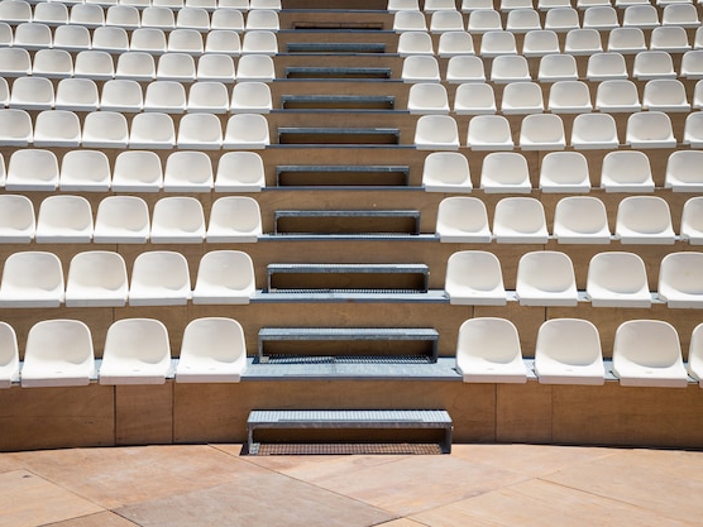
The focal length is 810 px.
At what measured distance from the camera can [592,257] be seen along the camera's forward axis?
463cm

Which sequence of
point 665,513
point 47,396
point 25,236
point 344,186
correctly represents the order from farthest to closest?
1. point 344,186
2. point 25,236
3. point 47,396
4. point 665,513

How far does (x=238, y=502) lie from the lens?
9.95 feet

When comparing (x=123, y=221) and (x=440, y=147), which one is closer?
(x=123, y=221)

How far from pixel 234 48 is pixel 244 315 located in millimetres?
3665

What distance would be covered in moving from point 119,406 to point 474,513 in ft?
5.69

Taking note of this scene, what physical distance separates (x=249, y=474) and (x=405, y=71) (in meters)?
4.30

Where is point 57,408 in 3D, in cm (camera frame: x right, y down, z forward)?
(-135, 67, 370)

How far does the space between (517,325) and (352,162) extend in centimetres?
179

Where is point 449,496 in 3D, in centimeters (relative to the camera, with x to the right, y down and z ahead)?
(38, 90, 312)

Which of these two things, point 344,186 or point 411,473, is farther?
point 344,186

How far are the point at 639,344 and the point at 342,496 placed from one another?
5.72 ft

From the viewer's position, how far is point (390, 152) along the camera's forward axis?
5469mm

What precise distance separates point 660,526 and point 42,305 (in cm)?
300

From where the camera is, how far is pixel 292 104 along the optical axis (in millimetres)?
6416

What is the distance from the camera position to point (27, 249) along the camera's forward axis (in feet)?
14.7

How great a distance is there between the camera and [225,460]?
3.54 meters

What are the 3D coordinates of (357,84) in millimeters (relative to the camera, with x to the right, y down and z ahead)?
(45, -1433, 6442)

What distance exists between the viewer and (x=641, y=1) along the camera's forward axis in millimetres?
7856

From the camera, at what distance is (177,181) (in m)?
5.08

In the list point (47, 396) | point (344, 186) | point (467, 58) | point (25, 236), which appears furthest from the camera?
point (467, 58)

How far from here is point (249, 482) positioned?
325 centimetres
